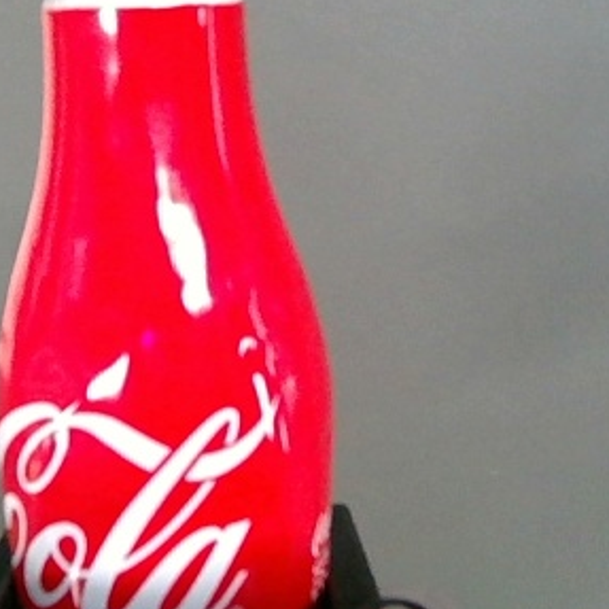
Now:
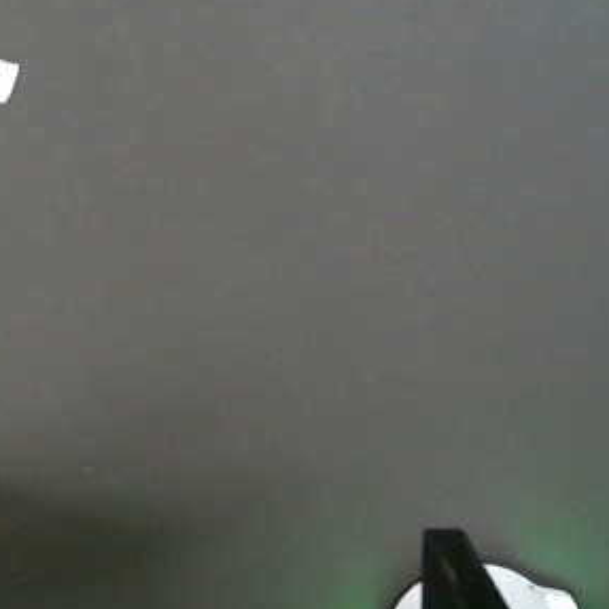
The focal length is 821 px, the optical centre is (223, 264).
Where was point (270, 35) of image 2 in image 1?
[535, 113]
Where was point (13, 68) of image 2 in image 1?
hidden
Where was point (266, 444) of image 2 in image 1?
[483, 565]
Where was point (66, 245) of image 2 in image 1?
hidden
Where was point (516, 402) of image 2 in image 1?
out of view
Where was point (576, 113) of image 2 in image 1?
out of view
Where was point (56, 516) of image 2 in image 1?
out of view
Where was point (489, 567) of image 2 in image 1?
out of view
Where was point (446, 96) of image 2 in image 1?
out of view
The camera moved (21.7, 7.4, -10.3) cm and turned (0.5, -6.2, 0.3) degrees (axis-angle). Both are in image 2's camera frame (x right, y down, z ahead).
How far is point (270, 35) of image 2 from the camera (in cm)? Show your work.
Match in image 1: (535, 113)
Lens distortion: small
With the camera's turn undone = (535, 113) rotated by (-0.5, 6.2, -0.3) degrees = (640, 111)
Parallax in x = 640 - 270 = 370 px
Pixels from centre = 640 - 223 = 417 px
Depth = (focal length * move right - pixels from centre * move ahead) / parallax = (821 * 21.7 - 417 * (-10.3)) / 370 = (17815.7 - (-4295.1)) / 370 = 22110.8 / 370 = 59.8 cm
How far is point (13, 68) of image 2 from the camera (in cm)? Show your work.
Match in image 1: hidden, so can't triangulate
Depth ~ 59.4 cm
